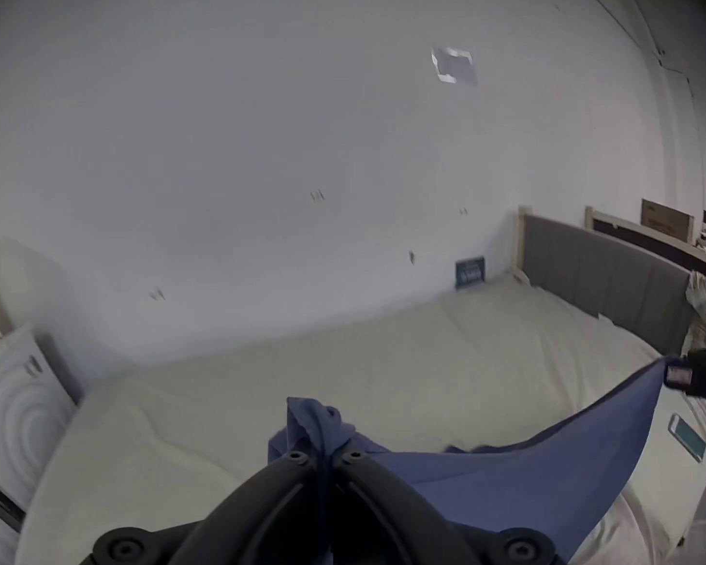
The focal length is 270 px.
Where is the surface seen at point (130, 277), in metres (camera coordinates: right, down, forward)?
(-0.791, -0.042, 0.773)

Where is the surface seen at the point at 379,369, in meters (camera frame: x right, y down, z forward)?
(0.076, 0.239, 0.734)

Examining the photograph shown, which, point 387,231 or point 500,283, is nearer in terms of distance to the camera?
point 387,231

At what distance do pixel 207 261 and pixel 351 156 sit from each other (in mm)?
611

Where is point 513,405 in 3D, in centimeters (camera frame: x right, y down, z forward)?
(39.1, 27.5, 54.5)

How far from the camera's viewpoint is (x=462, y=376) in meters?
0.667

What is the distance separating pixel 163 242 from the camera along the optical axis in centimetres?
78.5

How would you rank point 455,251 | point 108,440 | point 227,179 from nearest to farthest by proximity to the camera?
point 108,440 → point 227,179 → point 455,251

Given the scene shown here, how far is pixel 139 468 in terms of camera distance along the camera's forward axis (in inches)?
16.01

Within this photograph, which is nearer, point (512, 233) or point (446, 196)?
point (446, 196)

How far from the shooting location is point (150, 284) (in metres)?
0.805

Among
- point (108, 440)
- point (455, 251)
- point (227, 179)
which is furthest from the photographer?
point (455, 251)

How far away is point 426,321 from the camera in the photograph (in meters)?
0.950

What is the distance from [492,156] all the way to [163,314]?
149.6cm

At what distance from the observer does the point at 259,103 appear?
2.474ft

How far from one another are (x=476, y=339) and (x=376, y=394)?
38.3 centimetres

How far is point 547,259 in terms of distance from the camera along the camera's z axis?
1025mm

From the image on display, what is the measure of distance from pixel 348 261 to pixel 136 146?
86.4 cm

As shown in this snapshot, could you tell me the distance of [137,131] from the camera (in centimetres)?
64.1

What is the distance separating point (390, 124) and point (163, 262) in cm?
94.5

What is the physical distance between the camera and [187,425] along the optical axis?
553 mm

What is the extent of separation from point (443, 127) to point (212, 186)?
0.882 metres

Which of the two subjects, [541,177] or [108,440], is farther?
[541,177]
